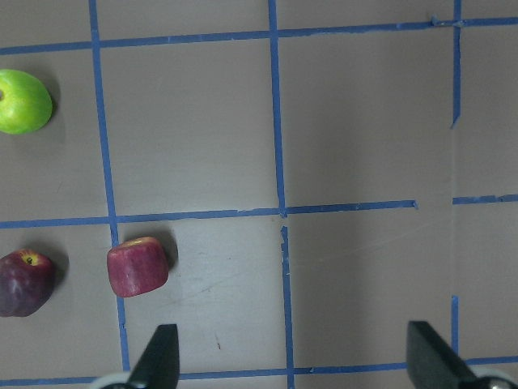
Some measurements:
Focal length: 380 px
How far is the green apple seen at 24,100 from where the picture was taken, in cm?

~45.8 centimetres.

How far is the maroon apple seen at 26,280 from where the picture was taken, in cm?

~47.8 centimetres.

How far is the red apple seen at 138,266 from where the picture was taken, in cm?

~46.9 centimetres.

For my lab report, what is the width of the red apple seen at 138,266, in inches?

~3.0 inches.

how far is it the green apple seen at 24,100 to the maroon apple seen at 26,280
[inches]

~8.9 inches.

